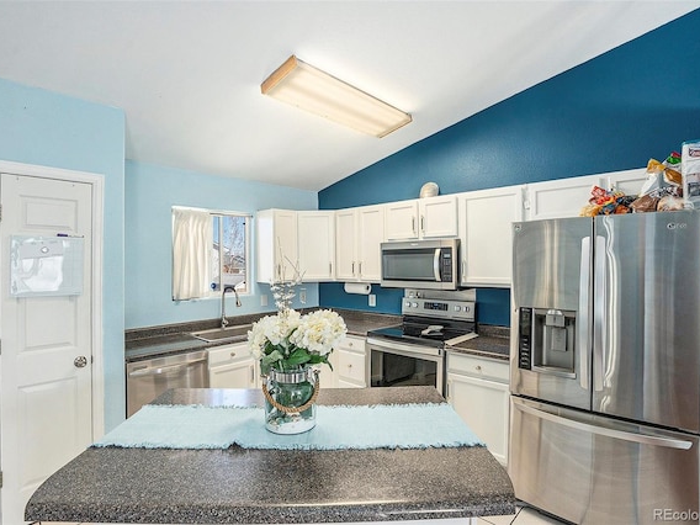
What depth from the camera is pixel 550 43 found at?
8.25ft

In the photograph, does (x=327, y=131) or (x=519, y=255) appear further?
(x=327, y=131)

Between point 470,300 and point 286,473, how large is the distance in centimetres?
258

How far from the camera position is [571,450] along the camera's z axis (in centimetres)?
209

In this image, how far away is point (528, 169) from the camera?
121 inches

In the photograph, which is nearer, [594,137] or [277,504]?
[277,504]

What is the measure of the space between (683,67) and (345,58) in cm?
221

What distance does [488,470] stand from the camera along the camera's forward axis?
113 cm

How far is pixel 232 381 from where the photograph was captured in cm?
313

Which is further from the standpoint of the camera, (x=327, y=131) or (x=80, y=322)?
(x=327, y=131)

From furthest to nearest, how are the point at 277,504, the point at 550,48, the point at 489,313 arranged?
the point at 489,313, the point at 550,48, the point at 277,504

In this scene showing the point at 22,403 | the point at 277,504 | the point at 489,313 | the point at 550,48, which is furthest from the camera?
the point at 489,313

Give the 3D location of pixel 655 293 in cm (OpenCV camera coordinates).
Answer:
(154, 16, 187)

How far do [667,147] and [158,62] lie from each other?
10.8ft

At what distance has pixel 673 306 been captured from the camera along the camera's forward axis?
1.82 m

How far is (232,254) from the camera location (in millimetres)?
3863

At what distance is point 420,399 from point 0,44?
2755mm

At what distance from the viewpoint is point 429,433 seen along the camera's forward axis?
1.34 meters

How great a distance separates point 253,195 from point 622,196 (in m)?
3.28

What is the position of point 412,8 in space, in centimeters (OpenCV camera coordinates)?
(34, -140, 199)

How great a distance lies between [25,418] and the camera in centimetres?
209

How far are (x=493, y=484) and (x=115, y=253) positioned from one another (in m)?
2.54

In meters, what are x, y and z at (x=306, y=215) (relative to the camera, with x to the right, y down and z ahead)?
(-0.50, -0.53, 4.02)
